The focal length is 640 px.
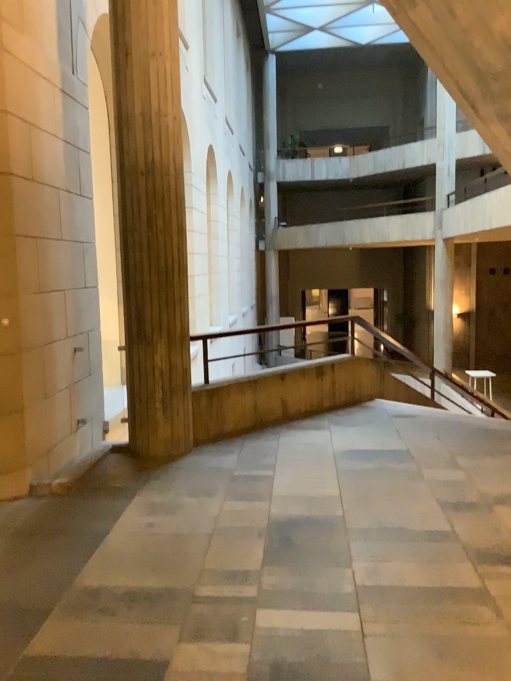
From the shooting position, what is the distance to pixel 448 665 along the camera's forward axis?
2.46 metres

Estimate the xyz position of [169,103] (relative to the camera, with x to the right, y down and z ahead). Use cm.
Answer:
(-65, -180, 483)

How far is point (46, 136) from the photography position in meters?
4.46

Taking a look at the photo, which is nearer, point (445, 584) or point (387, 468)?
point (445, 584)

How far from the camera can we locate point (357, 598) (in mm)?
2951

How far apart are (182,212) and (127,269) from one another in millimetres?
613

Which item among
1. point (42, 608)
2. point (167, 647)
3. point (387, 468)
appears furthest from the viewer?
point (387, 468)

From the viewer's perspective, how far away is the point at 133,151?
193 inches

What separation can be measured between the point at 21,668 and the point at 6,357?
222cm

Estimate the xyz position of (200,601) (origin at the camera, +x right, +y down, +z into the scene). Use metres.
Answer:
(-0.25, 1.19, 2.95)

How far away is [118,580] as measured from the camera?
10.3 feet

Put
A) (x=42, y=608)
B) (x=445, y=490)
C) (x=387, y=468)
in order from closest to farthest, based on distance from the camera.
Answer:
(x=42, y=608)
(x=445, y=490)
(x=387, y=468)

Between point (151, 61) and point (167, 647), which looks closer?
point (167, 647)

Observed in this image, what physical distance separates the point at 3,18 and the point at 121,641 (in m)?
3.76

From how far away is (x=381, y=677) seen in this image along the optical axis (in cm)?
239

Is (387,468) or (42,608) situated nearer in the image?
(42,608)

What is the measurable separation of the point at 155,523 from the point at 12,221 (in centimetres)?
215

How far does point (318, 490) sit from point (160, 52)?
135 inches

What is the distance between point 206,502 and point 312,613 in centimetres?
142

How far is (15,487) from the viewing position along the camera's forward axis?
14.1 feet

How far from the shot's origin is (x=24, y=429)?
431 cm

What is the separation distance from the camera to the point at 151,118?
4867mm

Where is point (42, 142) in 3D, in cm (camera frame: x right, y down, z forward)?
(-148, -138, 444)
